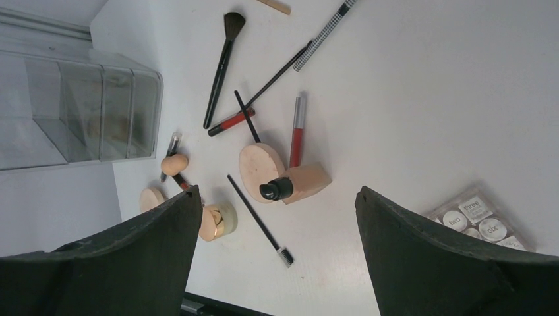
Suppose someone nudged the round compact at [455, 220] closer to the gripper. In the camera's view, would it shift left or right?
[1] right
[2] left
Answer:
[2]
Someone faces the lens and wants the round compact. Starting from the small beige bottle at [305, 179], which way should they reach, their right or left?
[1] right
[2] left
Answer:
[2]
